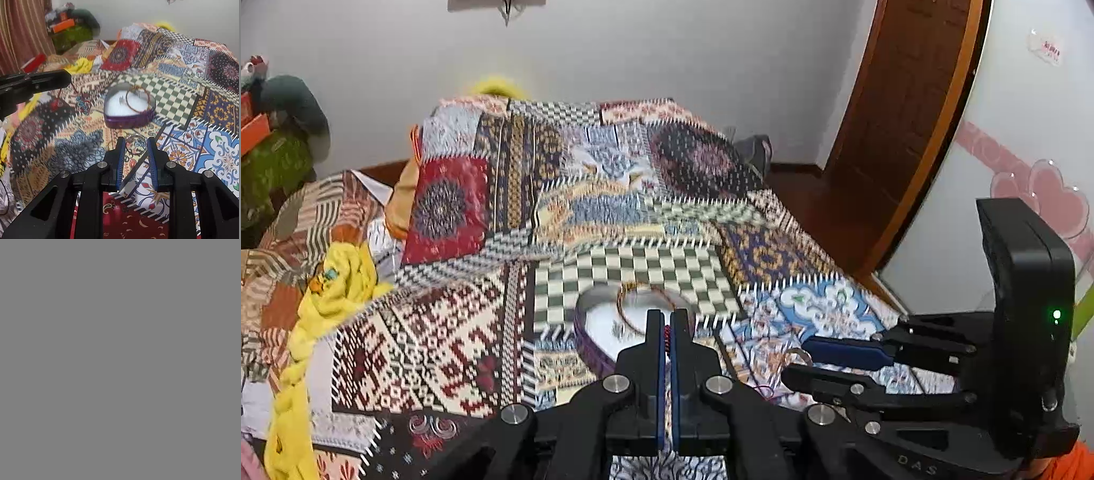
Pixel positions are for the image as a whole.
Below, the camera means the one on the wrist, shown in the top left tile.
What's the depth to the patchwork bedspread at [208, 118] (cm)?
24.1 cm
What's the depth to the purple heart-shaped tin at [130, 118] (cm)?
21.3 cm
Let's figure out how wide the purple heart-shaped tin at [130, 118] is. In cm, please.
9.7 cm
